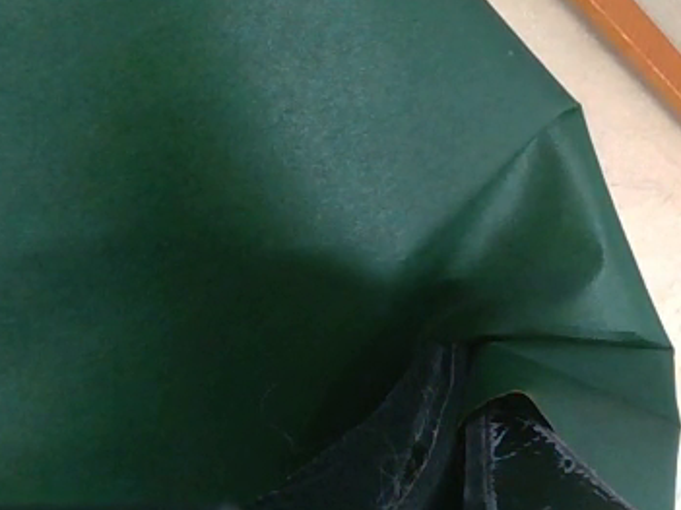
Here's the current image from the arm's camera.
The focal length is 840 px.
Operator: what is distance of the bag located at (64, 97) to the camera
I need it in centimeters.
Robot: Around 15.1 cm
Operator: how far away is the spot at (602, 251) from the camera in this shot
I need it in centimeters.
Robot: Around 14.3 cm
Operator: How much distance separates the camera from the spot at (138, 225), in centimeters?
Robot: Around 15.6 cm
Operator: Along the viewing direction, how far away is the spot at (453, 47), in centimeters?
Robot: Around 14.5 cm
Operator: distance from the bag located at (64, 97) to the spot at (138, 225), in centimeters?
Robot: Around 2.4 cm
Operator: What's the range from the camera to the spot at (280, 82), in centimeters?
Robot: Around 14.5 cm
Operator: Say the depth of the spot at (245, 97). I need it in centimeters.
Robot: Around 14.6 cm
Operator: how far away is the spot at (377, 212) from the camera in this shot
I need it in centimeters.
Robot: Around 14.9 cm
